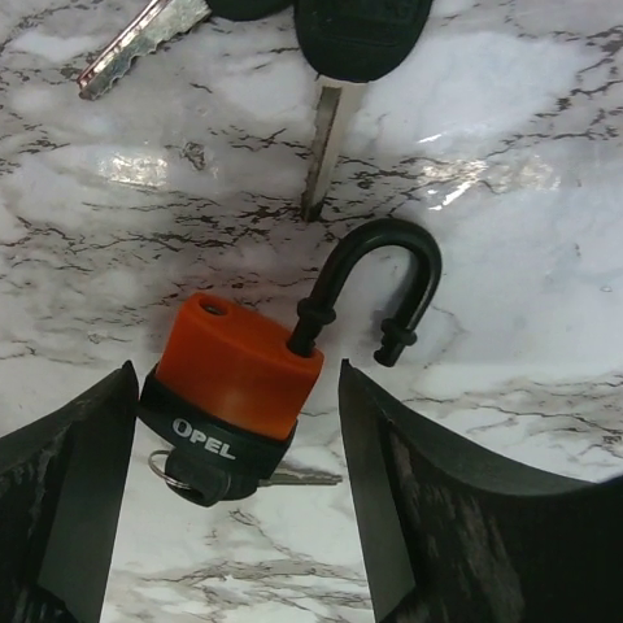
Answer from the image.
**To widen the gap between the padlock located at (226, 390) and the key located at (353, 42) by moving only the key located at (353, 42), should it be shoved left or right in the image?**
Right

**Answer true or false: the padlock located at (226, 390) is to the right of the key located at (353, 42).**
False

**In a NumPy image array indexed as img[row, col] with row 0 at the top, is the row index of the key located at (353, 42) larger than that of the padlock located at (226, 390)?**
No

